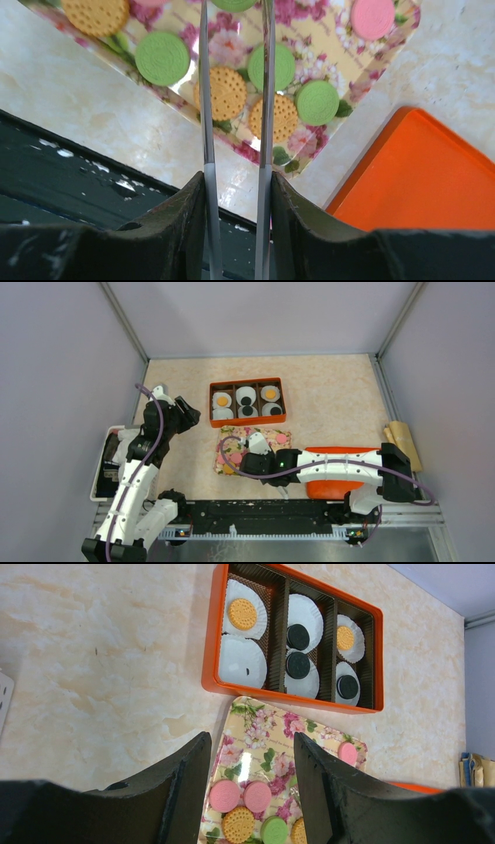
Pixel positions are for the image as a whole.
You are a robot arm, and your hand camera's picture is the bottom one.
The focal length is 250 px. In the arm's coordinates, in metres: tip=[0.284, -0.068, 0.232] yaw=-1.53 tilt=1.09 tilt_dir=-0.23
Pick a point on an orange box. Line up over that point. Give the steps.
Orange box: at (292, 697)
Going straight down, the gripper lands at: (176, 740)
Error right in the picture: about 0.150 m
Error up in the picture: about 0.064 m
Picture right, in the arm's axes = (cos(yaw), sin(yaw)) = (cos(-1.53), sin(-1.53)) = (0.041, -0.999)
Picture up, in the arm's axes = (-sin(yaw), cos(yaw)) = (0.999, 0.041)
Move = error right * picture right + error up * picture up = 0.150 * (0.041, -0.999) + 0.064 * (0.999, 0.041) = (0.070, -0.147) m
New position = tip + move = (0.284, -0.068) + (0.070, -0.147) = (0.354, -0.215) m
Distance to move = sqrt(0.070^2 + (-0.147)^2) = 0.163 m
Already lined up (within 0.02 m)? 0.163 >= 0.02, so no
